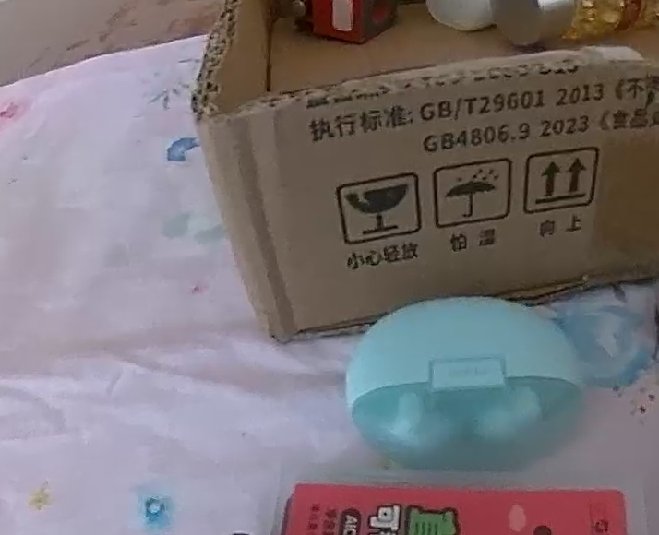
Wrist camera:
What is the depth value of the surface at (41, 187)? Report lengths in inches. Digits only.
11.5
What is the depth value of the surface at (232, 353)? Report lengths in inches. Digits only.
7.9
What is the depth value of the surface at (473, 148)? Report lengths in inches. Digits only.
6.4
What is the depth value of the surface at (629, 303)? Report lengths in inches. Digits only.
7.7
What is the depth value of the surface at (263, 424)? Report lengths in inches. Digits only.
7.1
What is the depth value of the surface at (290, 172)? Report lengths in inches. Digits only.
6.4
